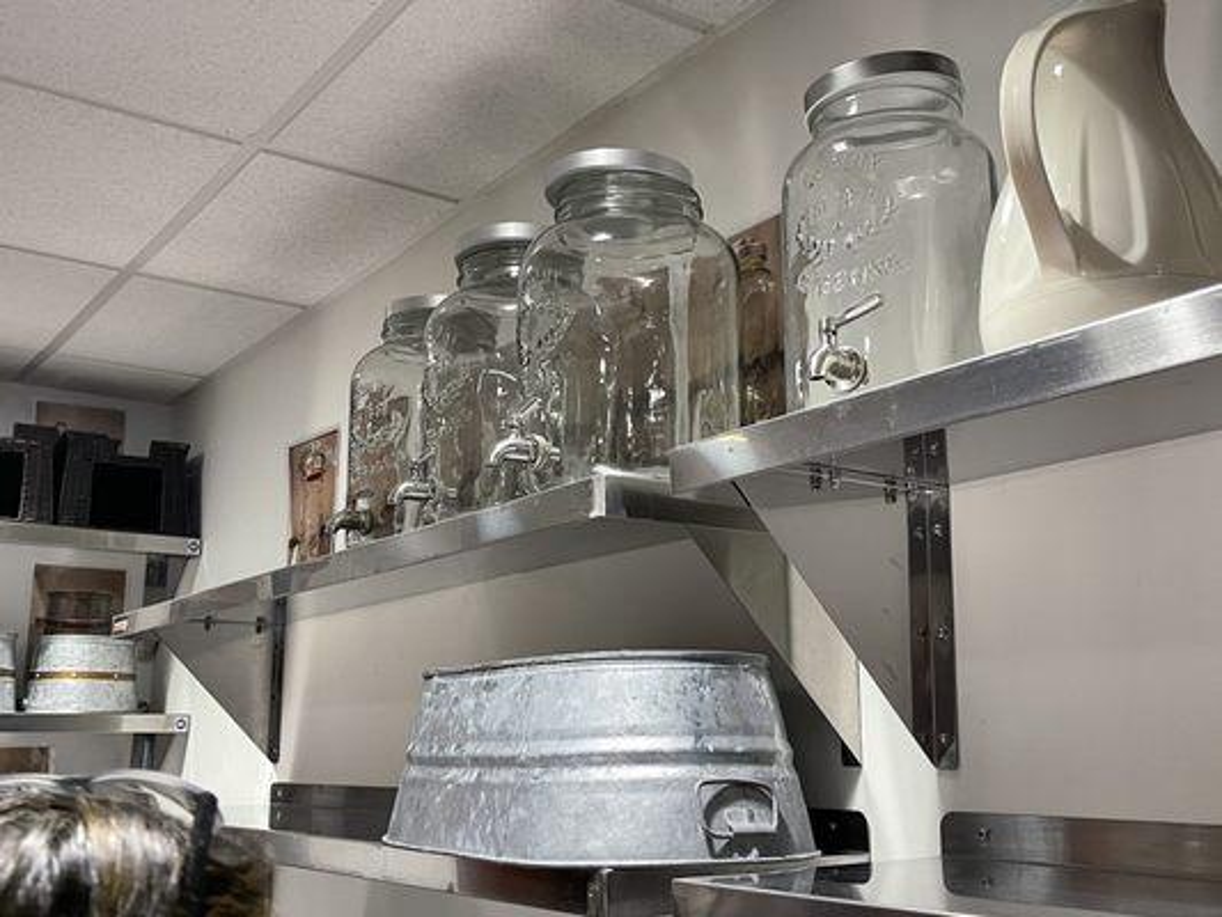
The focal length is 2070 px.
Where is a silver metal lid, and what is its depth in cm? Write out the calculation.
Location: (881, 72)
Opposite edges: (808, 90), (957, 65)
Span in pixels = √((957 - 808)² + (90 - 65)²) = 151 px
Physical span ≈ 11.8 cm
Depth = focal length · physical span / span in pixels = 2070 · 11.8 / 151 = 161.8 cm
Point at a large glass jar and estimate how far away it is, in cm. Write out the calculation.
Location: (881, 225)
Opposite edges: (858, 386), (909, 51)
Span in pixels = √((909 - 858)² + (386 - 51)²) = 339 px
Physical span ≈ 26.4 cm
Depth = focal length · physical span / span in pixels = 2070 · 26.4 / 339 = 161.2 cm
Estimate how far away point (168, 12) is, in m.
2.024
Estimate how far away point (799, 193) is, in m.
1.689
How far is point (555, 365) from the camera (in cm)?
184.1
